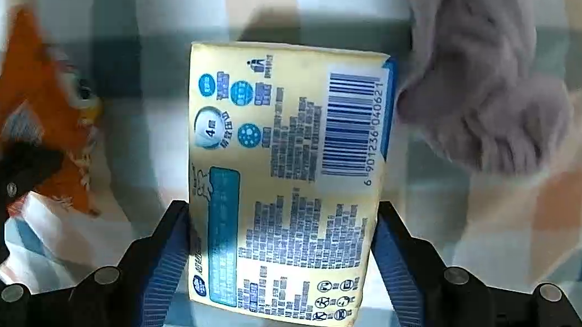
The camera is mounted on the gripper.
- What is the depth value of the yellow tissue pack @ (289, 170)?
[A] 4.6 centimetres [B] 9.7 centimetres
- [B]
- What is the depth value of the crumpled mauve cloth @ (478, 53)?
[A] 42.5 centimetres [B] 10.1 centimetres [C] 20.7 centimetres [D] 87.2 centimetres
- [B]
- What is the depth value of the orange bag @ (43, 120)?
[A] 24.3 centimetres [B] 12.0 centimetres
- [B]
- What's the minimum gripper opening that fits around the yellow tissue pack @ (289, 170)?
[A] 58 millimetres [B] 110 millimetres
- [A]
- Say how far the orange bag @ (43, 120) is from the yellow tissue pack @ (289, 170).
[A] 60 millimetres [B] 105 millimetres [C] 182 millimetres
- [B]
